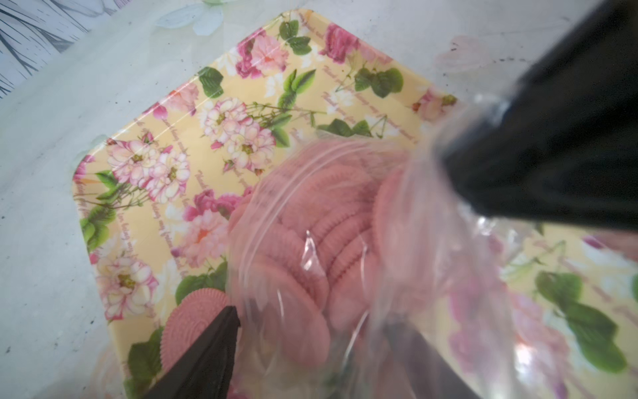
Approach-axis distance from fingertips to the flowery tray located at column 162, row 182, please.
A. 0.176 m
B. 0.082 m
B
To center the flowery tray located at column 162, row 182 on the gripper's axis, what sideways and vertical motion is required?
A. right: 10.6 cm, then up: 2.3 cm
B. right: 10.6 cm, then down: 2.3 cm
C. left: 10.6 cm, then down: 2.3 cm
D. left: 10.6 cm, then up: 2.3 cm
D
